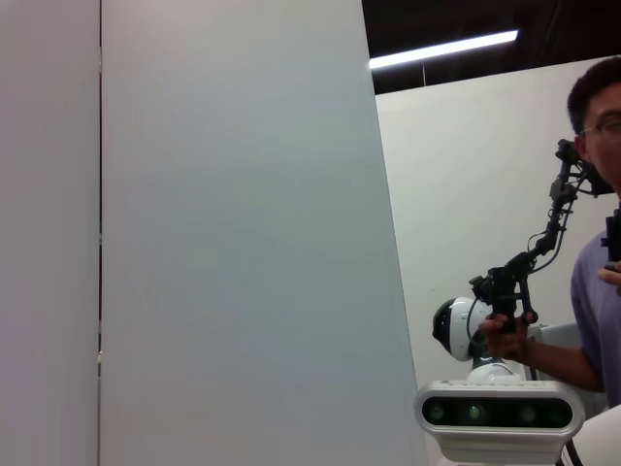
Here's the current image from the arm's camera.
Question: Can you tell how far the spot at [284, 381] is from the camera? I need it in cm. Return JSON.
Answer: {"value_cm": 72.8}

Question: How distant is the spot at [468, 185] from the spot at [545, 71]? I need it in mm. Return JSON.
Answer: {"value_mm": 742}

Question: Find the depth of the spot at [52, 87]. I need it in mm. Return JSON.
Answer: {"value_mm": 731}

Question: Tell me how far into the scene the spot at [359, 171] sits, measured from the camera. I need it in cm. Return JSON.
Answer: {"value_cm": 78.9}

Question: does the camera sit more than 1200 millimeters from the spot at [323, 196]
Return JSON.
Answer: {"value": false}

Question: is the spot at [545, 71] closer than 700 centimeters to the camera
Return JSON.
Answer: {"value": true}

